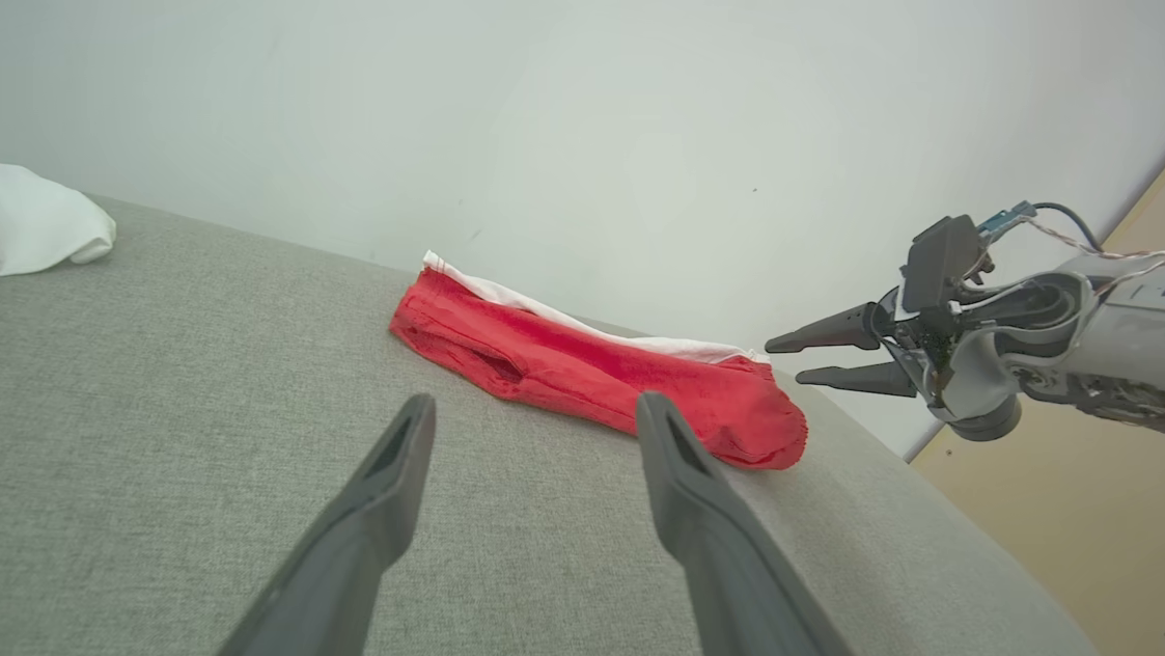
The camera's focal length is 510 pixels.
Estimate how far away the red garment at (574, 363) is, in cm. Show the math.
Physical size ≈ 28.2 cm
Opposite edges: (396, 312), (806, 430)
Size in pixels = √((806 − 396)² + (430 − 312)²) = 427 px
Depth = focal length × physical size ÷ size in pixels = 510 × 28.2 ÷ 427 = 33.7 cm
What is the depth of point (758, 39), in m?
0.648
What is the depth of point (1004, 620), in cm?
34.4
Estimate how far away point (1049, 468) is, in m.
0.934
